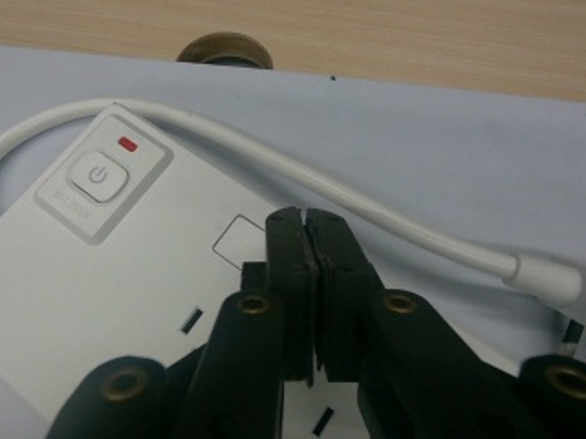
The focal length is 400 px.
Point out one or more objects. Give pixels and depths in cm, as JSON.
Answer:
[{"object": "power button", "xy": [96, 176], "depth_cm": 12.1}, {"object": "small red light", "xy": [127, 143], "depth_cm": 12.6}, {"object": "strip", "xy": [90, 293], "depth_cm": 11.1}, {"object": "round grommet", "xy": [224, 50], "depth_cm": 20.1}]

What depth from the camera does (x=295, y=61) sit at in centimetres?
20.1

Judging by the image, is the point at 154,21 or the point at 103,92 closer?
the point at 103,92

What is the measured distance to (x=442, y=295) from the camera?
13.9 cm

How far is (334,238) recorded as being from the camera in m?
0.087

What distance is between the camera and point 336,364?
0.076 m

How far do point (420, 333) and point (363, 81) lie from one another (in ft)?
0.421

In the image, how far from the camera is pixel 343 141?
158mm

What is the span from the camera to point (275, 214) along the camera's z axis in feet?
0.370

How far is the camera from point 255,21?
208mm

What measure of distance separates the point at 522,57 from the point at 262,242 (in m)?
0.174

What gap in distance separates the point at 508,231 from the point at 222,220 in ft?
0.337

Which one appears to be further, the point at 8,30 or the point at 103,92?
the point at 8,30

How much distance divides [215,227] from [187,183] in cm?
1.7

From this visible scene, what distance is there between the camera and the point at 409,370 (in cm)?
5.6

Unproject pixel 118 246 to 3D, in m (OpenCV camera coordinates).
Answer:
(-0.053, 0.008, 0.116)

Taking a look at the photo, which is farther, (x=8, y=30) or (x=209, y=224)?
(x=8, y=30)

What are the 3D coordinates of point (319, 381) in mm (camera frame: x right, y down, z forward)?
(7, 43, 106)
